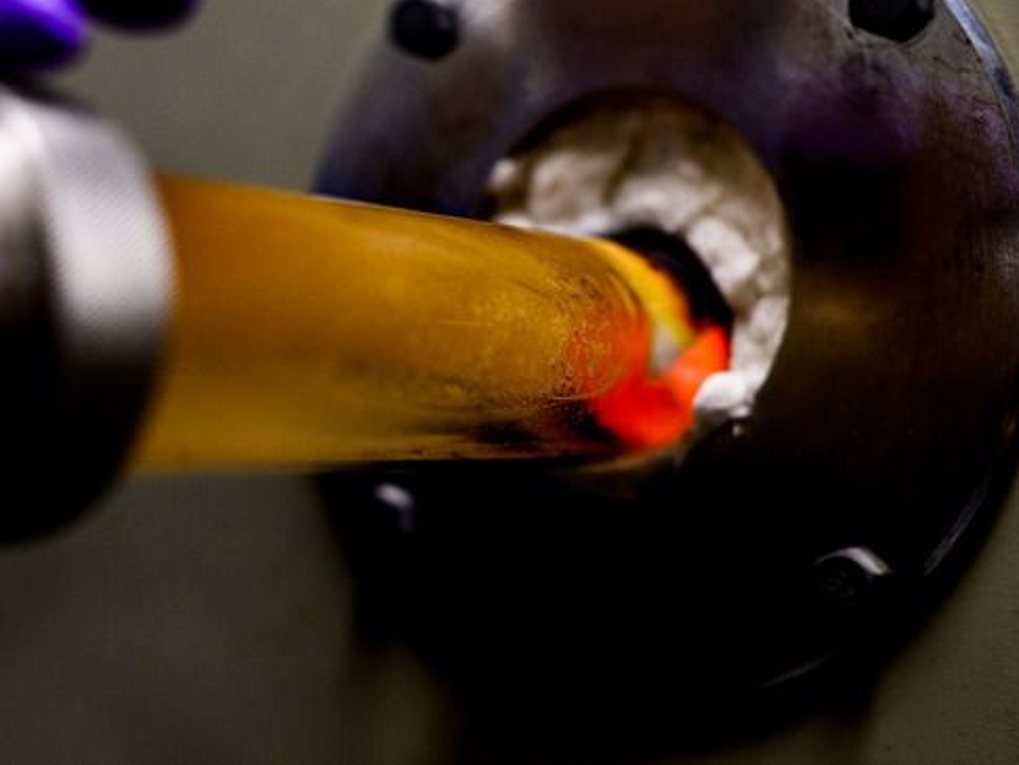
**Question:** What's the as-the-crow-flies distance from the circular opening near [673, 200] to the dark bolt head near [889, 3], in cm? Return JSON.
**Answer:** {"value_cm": 7.2}

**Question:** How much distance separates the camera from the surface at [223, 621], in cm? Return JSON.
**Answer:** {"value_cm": 54.6}

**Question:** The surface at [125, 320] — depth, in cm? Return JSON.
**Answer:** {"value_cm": 31.2}

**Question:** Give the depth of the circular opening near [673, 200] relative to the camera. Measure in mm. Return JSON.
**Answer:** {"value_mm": 493}

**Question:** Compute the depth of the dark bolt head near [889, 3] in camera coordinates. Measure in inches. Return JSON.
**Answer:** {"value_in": 17.8}

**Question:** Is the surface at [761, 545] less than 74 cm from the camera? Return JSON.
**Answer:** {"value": true}

